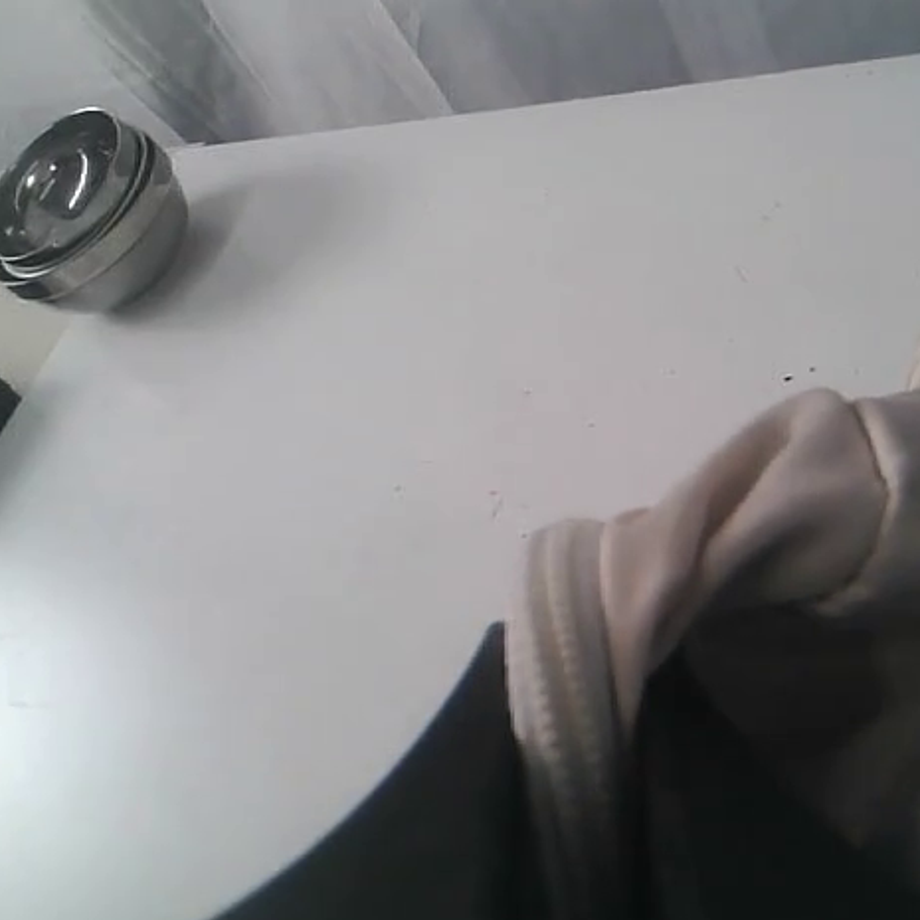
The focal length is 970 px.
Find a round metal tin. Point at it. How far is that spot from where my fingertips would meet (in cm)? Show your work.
Where the fingertips would meet: at (574, 690), depth ≈ 12.0 cm
Round metal tin: at (80, 206), depth ≈ 67.5 cm
Ahead = object depth - fingertip depth = 67.5 - 12.0 = 55.5 cm
Right of the fingertips ≈ -33.2 cm
Down from the fingertips ≈ -18.6 cm
Total distance = √(ahead² + right² + down²) = √(55.5² + (-33.2)² + (-18.6)²) = 67.3 cm
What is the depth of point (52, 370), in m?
0.70
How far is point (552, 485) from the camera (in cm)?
47.6
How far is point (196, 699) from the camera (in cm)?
47.9
